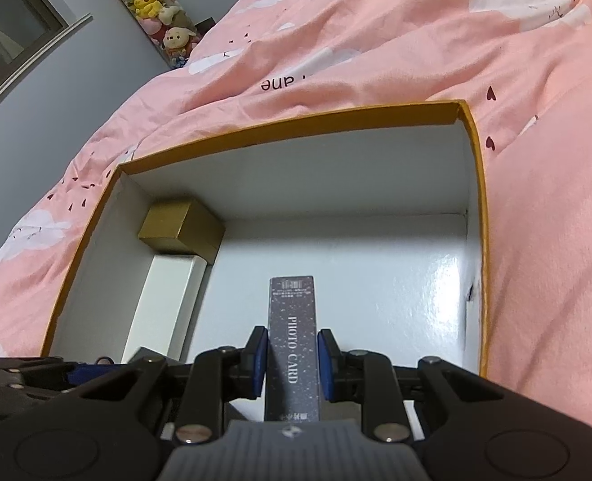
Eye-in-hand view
Estimate how far from the lens pixel (457,401) is. Round it. Answer: About 6 centimetres.
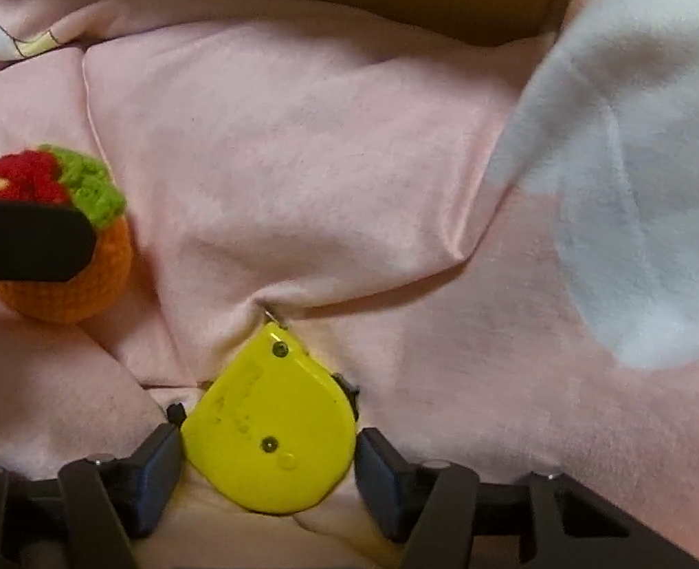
Estimate how far from the lens pixel (335,358) is. Round it. Answer: About 16 centimetres.
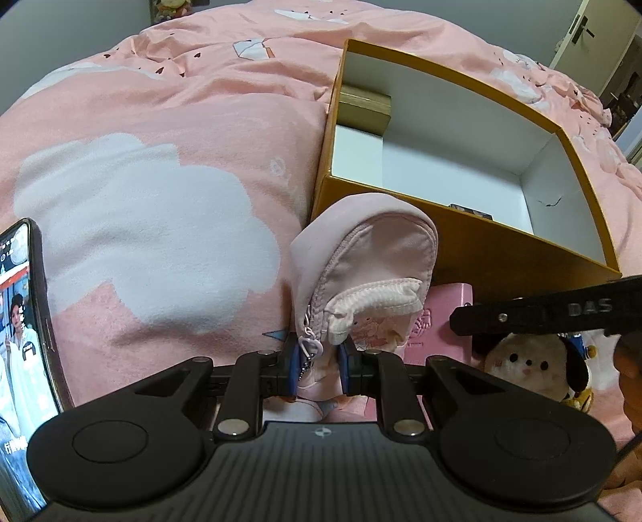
Estimate how far from the lens pixel (115,63) is. Round it. Answer: About 29 centimetres.
